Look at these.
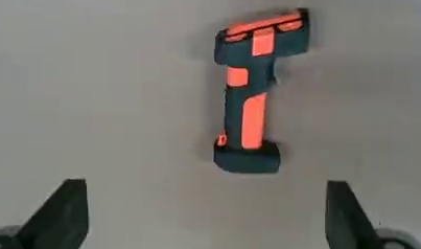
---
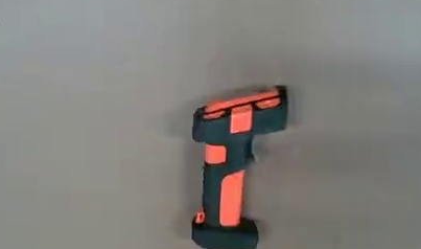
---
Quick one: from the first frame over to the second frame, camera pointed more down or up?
up
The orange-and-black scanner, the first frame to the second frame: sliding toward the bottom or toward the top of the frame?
toward the bottom
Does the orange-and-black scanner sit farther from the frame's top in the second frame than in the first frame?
yes
